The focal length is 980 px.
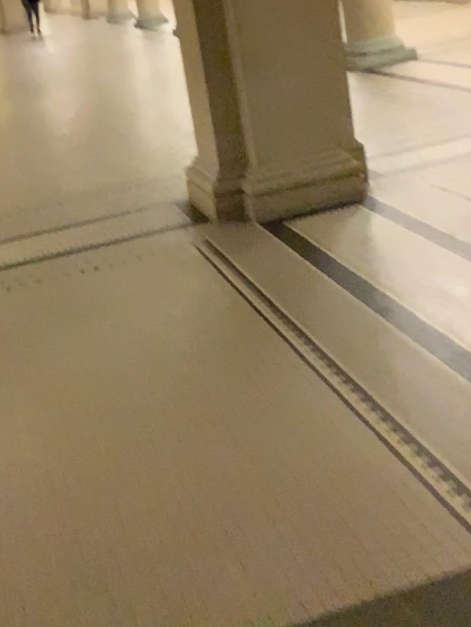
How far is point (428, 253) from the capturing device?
4680mm

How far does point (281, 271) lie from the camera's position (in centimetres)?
480

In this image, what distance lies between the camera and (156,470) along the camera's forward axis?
3167 millimetres

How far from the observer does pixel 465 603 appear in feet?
7.85

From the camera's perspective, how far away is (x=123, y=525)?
2.90m

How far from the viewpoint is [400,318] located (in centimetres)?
401

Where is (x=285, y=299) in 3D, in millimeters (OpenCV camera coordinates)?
(224, -65, 4428)

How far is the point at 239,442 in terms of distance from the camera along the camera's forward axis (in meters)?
3.25

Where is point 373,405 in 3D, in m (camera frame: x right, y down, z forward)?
(0.46, 0.31, 3.34)

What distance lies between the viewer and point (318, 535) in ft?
8.92

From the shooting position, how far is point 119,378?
12.8 feet
